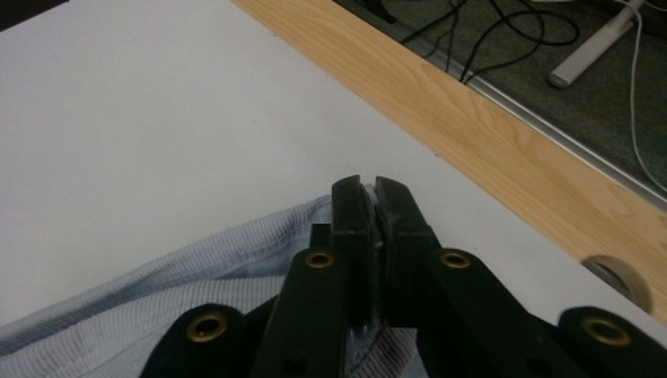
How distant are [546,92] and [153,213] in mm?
1291

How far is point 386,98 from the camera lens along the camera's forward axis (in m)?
0.326

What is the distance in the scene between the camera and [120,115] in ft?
0.966

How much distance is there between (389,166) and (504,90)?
1.084 meters

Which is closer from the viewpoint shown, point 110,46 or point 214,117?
point 214,117

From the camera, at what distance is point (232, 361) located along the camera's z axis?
0.053 metres

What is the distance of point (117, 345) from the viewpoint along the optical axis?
0.641 feet

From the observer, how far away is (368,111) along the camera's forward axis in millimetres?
294

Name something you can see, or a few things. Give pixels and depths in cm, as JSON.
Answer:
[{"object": "garment", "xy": [195, 276], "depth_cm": 22.0}]

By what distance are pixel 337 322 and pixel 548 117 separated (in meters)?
1.278

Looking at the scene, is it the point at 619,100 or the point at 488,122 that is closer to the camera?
the point at 488,122

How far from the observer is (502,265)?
0.231m

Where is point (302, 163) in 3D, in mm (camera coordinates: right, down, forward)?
(-24, -20, 271)

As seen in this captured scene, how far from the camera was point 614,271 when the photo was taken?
0.246 m

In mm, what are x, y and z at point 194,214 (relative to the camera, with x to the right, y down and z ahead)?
(-101, 19, 249)

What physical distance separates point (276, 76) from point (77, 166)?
0.587ft

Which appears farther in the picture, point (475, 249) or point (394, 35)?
point (394, 35)

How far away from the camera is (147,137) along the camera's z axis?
11.14 inches
